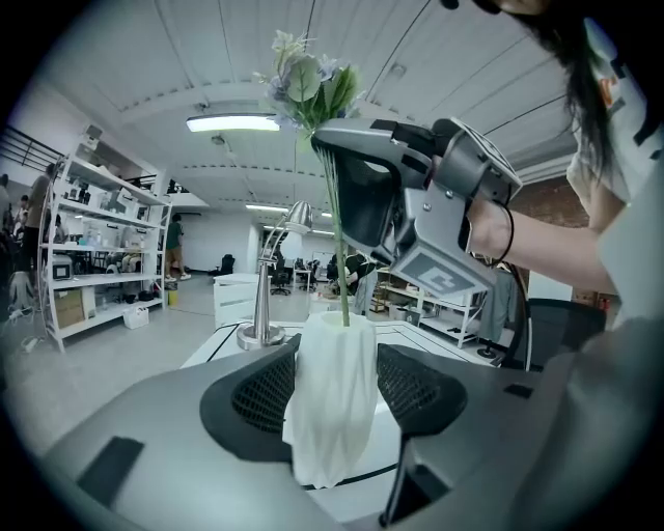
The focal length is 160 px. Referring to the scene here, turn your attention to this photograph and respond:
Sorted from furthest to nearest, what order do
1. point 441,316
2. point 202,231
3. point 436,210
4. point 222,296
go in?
point 202,231
point 441,316
point 222,296
point 436,210

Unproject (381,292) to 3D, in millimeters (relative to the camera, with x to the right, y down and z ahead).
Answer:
(1283, 704, 4146)

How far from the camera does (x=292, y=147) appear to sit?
214.6 cm

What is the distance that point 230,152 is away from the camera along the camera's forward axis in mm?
1829

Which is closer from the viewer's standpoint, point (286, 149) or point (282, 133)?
point (282, 133)

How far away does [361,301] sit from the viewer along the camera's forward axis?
7.963 ft

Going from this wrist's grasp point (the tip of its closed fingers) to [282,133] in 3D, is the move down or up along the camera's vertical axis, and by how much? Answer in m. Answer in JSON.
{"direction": "up", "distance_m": 2.007}

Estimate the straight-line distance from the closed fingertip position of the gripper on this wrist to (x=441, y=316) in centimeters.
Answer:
347.8

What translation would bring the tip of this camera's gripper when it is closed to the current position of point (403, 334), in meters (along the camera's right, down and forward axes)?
(0.265, 0.214, 0.455)

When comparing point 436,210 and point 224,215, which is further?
point 224,215

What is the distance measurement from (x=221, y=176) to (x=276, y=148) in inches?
66.12

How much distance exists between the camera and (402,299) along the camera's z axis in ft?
12.67

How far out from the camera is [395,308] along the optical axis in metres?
3.07

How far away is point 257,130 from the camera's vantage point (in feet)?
5.58

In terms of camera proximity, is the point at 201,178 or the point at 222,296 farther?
the point at 201,178

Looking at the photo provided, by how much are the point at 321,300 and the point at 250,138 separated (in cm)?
288.9

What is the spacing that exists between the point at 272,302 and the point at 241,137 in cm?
336.8

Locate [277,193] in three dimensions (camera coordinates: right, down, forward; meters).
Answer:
(-1.533, -2.004, 3.878)

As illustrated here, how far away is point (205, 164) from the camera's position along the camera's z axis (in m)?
2.37

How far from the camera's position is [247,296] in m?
1.01

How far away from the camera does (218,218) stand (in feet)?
15.13

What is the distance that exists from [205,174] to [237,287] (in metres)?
3.49

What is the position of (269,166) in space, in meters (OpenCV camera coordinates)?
(-1.298, -2.021, 2.688)

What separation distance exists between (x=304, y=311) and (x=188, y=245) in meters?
5.13

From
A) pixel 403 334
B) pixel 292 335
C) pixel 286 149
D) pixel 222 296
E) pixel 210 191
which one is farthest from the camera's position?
pixel 210 191

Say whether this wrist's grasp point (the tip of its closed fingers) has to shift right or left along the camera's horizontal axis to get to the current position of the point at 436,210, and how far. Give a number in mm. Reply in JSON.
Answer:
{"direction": "right", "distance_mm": 60}

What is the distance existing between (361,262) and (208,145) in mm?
3352
